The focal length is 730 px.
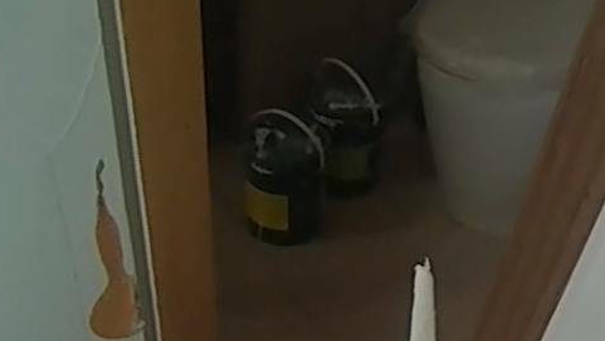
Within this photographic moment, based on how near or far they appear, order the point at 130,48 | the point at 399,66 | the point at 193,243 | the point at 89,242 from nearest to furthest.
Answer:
the point at 130,48 → the point at 89,242 → the point at 193,243 → the point at 399,66

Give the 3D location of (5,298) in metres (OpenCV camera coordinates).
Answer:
(-0.175, 0.076, 0.425)

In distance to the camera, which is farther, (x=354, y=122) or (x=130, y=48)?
(x=354, y=122)

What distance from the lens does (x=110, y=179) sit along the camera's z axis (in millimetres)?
422

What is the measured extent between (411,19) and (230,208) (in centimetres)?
53.6

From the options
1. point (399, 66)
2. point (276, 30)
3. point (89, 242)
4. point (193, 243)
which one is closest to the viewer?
point (89, 242)

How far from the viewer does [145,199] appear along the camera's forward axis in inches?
17.48

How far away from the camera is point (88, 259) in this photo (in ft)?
1.458

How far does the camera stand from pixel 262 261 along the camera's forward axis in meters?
1.453

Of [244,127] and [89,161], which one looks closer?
[89,161]

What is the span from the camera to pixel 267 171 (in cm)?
140.1

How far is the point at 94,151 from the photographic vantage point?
40.6 cm

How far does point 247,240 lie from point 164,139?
3.517 feet

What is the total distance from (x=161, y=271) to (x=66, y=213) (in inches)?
3.60

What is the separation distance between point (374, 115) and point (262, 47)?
26.8cm

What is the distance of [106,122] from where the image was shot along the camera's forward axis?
401mm

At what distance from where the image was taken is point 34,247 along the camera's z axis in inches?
16.46

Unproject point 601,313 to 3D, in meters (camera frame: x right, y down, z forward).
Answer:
(0.105, 0.050, 0.258)

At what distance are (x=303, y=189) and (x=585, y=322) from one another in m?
1.167

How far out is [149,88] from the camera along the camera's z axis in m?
0.401

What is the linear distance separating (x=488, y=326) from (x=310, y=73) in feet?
4.234

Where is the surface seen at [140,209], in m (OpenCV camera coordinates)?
(-0.100, 0.024, 0.447)
